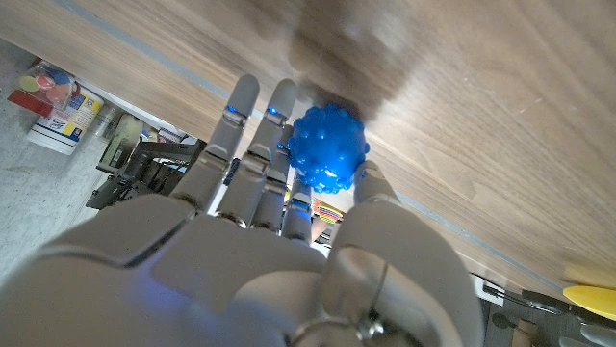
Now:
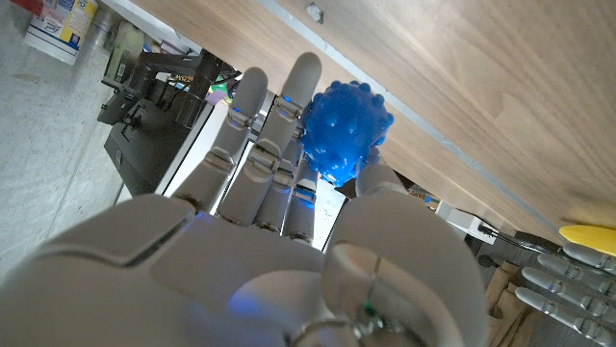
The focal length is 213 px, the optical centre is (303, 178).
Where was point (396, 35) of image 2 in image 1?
[372, 140]
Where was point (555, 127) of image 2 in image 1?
[526, 207]
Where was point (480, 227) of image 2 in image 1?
[485, 288]
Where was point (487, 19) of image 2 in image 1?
[445, 136]
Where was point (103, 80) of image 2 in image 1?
[98, 166]
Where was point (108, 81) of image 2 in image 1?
[103, 167]
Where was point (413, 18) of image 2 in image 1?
[385, 132]
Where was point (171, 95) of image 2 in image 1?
[165, 175]
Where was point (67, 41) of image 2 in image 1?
[69, 135]
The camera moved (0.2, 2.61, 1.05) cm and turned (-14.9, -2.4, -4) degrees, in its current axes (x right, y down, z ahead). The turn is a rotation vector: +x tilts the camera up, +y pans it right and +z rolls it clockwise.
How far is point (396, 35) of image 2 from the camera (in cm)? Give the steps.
Same point in image 1: (372, 140)
Lens distortion: small, but non-square pixels can throw off triangulation
Depth ≈ 15.7 cm
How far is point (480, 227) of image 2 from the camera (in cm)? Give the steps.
Same point in image 1: (485, 288)
Lens distortion: small, but non-square pixels can throw off triangulation
Depth ≈ 61.4 cm
